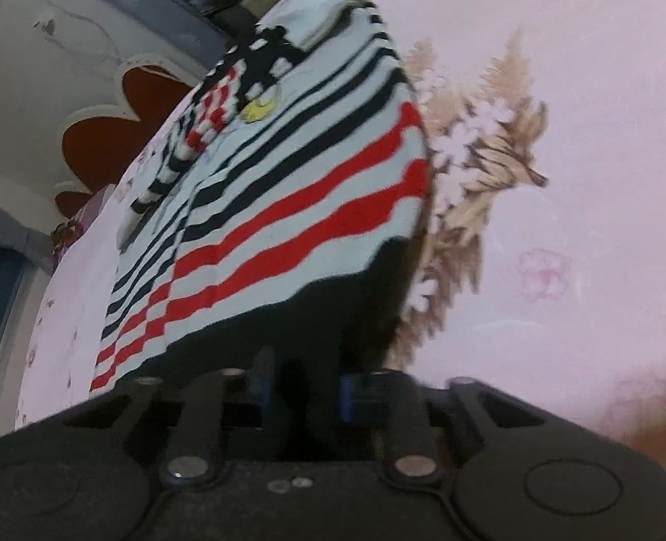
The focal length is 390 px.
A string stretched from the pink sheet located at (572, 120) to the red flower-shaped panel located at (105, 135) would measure 88in.
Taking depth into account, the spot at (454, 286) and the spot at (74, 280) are 32in apart.
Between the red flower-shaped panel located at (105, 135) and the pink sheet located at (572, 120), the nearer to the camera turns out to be the pink sheet.
